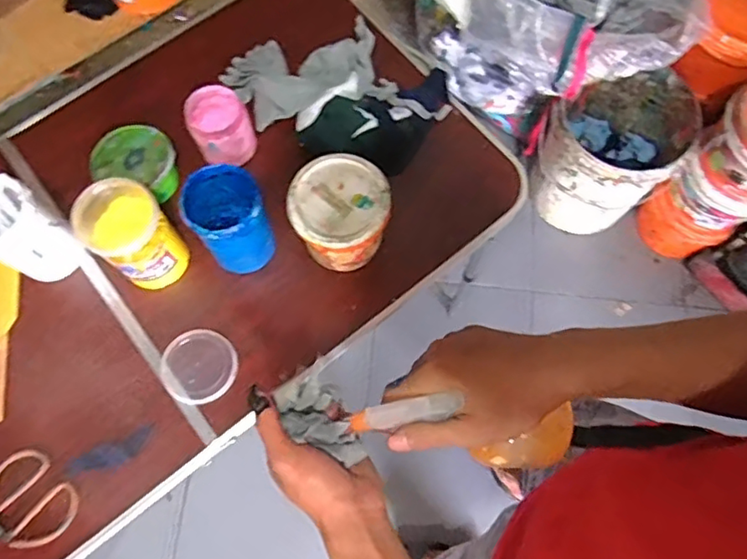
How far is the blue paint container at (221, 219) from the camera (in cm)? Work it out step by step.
Opposite edges: (228, 164), (228, 272)
Physical size ≈ 14.5 cm
Size in pixels = 272 - 164 = 108 px
Focal length ≈ 590 px
Depth = focal length × physical size / size in pixels = 590 × 14.5 / 108 = 79.2 cm
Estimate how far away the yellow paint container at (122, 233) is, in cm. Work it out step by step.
Opposite edges: (86, 187), (178, 280)
Physical size ≈ 17.6 cm
Size in pixels = √((178 - 86)² + (280 - 187)²) = 131 px
Depth = focal length × physical size / size in pixels = 590 × 17.6 / 131 = 79.3 cm
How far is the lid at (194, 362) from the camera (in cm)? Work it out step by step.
Opposite edges: (159, 367), (238, 367)
Physical size ≈ 10.7 cm
Size in pixels = 238 - 159 = 79 px
Depth = focal length × physical size / size in pixels = 590 × 10.7 / 79 = 79.9 cm
